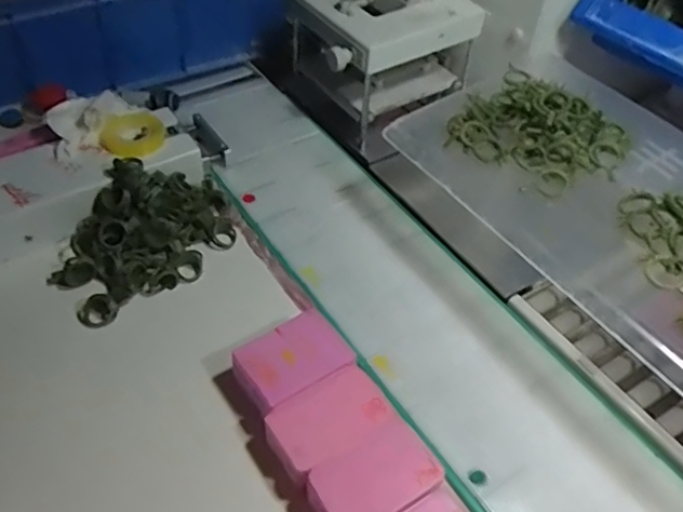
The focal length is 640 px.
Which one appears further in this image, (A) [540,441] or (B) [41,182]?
(B) [41,182]

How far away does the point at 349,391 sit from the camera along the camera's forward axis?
0.399m

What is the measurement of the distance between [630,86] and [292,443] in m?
0.497

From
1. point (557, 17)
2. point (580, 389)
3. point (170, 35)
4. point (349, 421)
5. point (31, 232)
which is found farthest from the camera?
point (170, 35)

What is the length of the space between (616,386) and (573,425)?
0.058 metres

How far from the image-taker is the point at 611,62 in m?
0.613

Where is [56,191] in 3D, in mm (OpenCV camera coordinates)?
(-218, -49, 478)

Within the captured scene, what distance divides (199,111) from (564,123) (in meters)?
0.329

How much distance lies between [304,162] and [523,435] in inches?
11.50

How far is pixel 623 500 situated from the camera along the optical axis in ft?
1.270

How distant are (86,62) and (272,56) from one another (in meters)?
0.194

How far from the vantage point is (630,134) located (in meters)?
0.463

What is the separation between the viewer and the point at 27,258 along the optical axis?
1.574 feet

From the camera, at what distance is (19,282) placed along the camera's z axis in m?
0.467

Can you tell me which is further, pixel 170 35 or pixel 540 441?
pixel 170 35

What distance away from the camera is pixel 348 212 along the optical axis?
0.532 meters

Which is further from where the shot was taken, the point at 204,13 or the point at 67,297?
the point at 204,13

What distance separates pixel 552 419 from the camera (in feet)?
1.365

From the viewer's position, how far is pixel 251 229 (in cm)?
52.9

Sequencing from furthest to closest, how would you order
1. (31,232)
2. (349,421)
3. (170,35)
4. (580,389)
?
(170,35)
(31,232)
(580,389)
(349,421)

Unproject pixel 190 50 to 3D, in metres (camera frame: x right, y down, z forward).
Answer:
(-0.165, -0.225, 0.691)

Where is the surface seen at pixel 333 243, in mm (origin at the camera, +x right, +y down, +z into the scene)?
(-7, -10, 506)

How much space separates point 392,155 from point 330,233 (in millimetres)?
132
